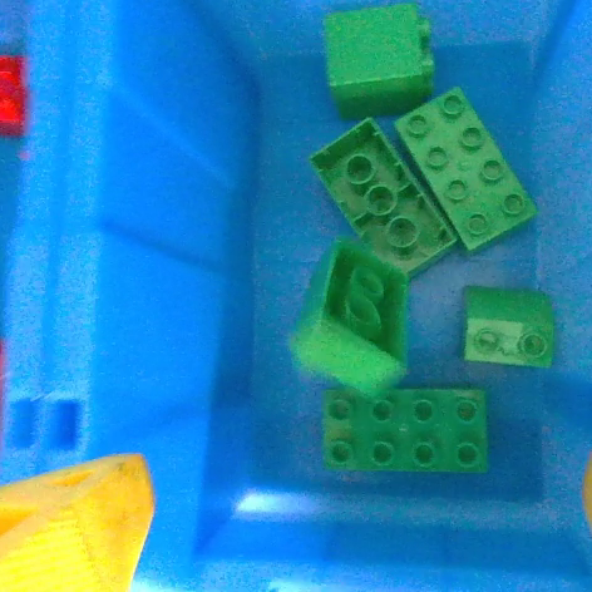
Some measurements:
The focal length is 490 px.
I'm curious how wide the green brick @ column 484, row 202 is.
a. 59 mm
b. 31 mm
c. 111 mm
Answer: b. 31 mm
how long is the green brick @ column 484, row 202
a. 38 mm
b. 62 mm
Answer: b. 62 mm
What's the spatial distance between the green lego @ column 376, row 47 and the green brick @ column 484, row 202?
a. 76 mm
b. 49 mm
c. 32 mm
d. 21 mm
Answer: a. 76 mm
